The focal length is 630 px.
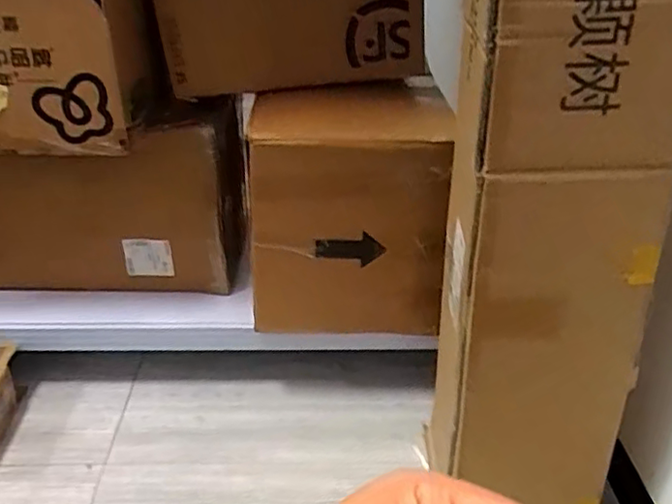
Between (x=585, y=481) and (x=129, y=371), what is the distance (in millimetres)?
753

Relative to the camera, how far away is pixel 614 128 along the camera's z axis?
580 mm

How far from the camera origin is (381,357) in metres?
1.098

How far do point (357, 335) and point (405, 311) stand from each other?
0.093 m

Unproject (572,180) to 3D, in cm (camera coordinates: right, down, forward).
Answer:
(22.9, -6.9, 60.5)

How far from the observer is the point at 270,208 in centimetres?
93.4

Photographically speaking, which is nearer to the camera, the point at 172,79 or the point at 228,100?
the point at 172,79

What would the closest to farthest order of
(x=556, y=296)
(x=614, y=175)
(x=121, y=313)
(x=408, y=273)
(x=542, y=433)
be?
(x=614, y=175), (x=556, y=296), (x=542, y=433), (x=408, y=273), (x=121, y=313)

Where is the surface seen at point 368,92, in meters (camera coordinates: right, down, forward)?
(0.052, -0.255, 1.003)

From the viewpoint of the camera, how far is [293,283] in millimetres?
985

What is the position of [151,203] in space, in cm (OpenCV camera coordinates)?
(-31.7, -8.4, 107.6)

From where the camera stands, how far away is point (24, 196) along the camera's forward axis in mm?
1085

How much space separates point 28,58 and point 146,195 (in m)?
0.297

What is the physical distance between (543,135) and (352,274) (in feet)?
1.465

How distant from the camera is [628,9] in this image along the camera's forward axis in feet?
1.739

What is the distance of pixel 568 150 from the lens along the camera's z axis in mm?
590

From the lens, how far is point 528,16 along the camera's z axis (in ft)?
1.748

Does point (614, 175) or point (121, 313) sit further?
point (121, 313)

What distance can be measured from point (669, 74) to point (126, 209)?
0.860 m

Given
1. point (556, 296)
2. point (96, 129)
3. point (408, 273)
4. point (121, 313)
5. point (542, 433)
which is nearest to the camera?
point (556, 296)

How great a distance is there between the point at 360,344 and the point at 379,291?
126 millimetres

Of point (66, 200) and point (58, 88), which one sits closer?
point (58, 88)

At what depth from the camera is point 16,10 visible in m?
0.889
